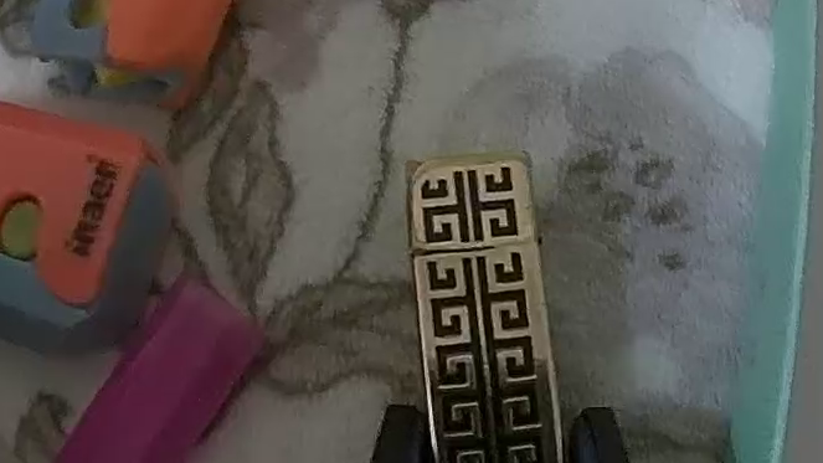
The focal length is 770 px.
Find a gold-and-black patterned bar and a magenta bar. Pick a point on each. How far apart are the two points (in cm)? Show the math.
Gold-and-black patterned bar: pixel (490, 399), depth: about 11.3 cm
Magenta bar: pixel (124, 448), depth: about 11.5 cm
Difference in the image plane: about 6.3 cm
Depth difference = 11.5 - 11.3 = 0.2 cm
Distance = sqrt(difference in the image plane^2 + depth difference^2) = sqrt(6.3^2 + 0.2^2) = 6.3 cm
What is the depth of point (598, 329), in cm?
13.1
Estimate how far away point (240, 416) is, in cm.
12.6
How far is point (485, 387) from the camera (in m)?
0.11
